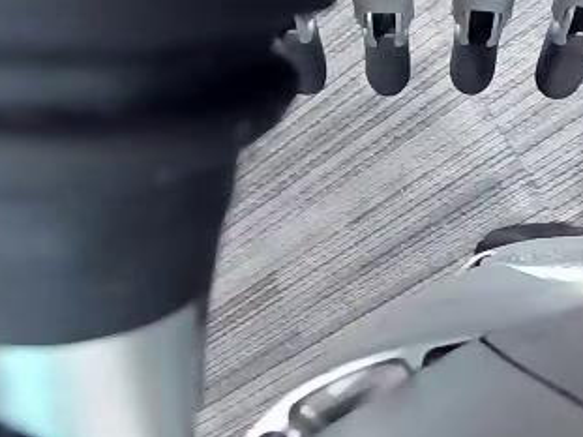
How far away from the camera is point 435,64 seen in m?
0.59

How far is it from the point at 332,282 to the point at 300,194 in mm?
110

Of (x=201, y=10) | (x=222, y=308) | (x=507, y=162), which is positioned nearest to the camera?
(x=201, y=10)

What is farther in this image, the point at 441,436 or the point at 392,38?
the point at 392,38

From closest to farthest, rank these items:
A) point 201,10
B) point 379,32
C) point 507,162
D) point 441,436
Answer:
point 201,10
point 441,436
point 379,32
point 507,162

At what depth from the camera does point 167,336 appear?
0.232 feet

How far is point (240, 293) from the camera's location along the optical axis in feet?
2.38

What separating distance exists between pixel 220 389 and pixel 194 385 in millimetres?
701

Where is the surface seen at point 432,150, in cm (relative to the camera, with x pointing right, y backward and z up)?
(15.0, -59.4, 7.2)

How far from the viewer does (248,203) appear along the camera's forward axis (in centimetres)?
71.3

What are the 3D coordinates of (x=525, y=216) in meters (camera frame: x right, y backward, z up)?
(0.234, -0.546, 0.002)

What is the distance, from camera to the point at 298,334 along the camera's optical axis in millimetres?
687

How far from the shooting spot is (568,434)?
0.09 meters

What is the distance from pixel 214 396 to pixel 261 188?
10.71 inches

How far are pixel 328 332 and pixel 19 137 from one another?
2.077 feet

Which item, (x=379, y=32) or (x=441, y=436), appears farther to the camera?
(x=379, y=32)

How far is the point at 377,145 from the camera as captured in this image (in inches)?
24.61

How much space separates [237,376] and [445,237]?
0.32 m

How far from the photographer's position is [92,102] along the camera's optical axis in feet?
0.18

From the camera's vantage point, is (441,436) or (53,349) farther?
(441,436)

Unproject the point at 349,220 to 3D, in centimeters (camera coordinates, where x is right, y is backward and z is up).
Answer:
(6.6, -64.7, -0.2)

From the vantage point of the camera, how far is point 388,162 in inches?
24.39
